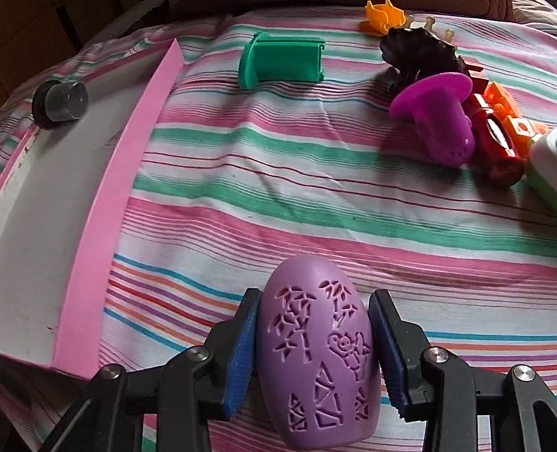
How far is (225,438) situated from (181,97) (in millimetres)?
246

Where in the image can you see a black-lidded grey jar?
(61, 103)

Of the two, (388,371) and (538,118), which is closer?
(388,371)

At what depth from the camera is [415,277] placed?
0.126 meters

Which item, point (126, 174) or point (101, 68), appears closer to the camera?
point (126, 174)

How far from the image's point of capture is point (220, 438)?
0.101 meters

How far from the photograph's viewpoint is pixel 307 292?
0.323 ft

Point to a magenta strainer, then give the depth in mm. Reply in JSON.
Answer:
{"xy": [437, 114], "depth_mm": 143}

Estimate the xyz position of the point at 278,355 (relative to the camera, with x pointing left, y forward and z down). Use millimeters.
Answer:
(1, 91, 42)

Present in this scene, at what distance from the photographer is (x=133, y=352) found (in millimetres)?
123

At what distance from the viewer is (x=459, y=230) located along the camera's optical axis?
135 millimetres

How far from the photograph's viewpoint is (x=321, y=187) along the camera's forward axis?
162 mm

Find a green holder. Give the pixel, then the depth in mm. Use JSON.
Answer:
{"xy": [281, 62], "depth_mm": 207}

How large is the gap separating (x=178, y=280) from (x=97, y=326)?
0.177 ft

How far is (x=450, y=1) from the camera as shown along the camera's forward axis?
26.4 centimetres

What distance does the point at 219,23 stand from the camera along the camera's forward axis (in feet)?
1.135

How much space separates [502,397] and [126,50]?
534 mm

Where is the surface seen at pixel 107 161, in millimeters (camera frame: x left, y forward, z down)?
(136, 208, -49)

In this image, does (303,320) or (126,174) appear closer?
(303,320)

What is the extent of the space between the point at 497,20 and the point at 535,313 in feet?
1.398

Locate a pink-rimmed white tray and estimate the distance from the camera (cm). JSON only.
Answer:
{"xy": [121, 188], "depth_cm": 16.9}
